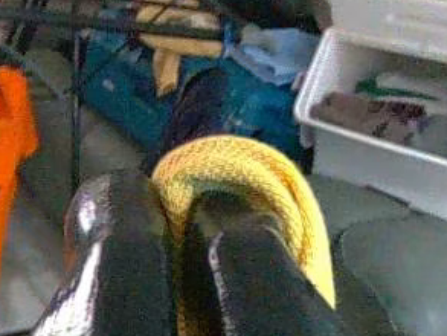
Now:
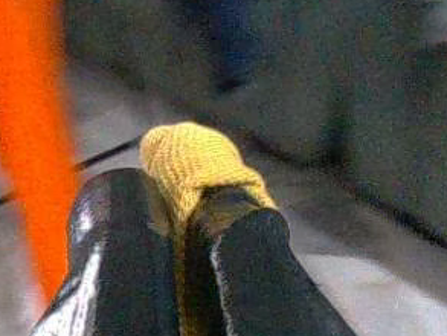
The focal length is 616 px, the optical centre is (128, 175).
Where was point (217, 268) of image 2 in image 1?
on the gripper
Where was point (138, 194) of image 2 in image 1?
on the gripper
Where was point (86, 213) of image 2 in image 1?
on the gripper
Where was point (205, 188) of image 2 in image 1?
moved
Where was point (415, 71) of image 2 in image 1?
out of view
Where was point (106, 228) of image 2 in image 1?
on the gripper
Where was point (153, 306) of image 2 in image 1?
on the gripper
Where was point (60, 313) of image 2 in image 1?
on the gripper
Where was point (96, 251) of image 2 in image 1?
on the gripper
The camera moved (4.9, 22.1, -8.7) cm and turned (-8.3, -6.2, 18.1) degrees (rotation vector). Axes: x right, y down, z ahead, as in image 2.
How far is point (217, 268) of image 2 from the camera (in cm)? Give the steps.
In image 1: it moves with the camera, so can't triangulate
Depth ≈ 6.9 cm
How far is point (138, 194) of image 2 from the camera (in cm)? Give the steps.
In image 1: it moves with the camera, so can't triangulate
Depth ≈ 8.2 cm
